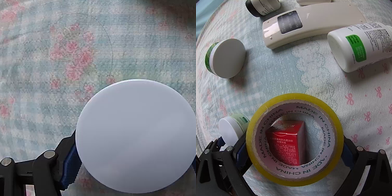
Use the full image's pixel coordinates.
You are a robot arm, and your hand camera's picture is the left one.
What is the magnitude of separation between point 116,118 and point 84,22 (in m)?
0.08

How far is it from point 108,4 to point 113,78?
60mm

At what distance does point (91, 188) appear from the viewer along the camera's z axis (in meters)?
0.13

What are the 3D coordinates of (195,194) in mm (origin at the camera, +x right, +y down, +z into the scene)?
(84, 97, 112)

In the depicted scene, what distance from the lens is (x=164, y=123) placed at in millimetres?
76

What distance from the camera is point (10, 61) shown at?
0.460 ft

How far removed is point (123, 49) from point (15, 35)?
0.358 ft

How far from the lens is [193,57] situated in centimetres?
10.2

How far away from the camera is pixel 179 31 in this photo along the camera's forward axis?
10.3cm

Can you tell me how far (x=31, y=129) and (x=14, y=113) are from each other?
0.03 m

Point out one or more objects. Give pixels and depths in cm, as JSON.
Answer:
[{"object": "white-lidded jar", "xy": [136, 140], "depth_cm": 7.9}, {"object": "checked bedsheet", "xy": [33, 26], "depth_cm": 13.0}]

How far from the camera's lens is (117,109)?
0.08 metres

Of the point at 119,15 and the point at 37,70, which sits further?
the point at 37,70

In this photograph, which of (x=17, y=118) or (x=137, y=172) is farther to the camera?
(x=17, y=118)

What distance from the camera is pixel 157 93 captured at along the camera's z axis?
7.7cm

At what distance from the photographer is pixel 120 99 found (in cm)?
8.0

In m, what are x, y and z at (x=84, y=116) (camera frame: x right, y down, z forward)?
(-0.007, 0.010, 0.085)

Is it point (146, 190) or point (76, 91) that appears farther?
point (76, 91)
